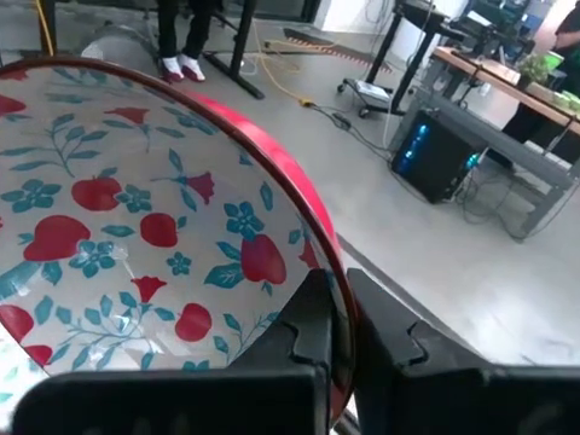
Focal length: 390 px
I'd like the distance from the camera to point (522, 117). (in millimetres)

2842 millimetres

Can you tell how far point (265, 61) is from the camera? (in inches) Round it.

140 inches

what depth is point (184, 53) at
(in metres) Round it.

2.79 metres

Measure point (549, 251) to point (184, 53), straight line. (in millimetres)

2901 millimetres

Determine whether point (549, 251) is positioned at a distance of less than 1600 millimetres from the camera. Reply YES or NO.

NO

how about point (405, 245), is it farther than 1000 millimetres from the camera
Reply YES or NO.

YES

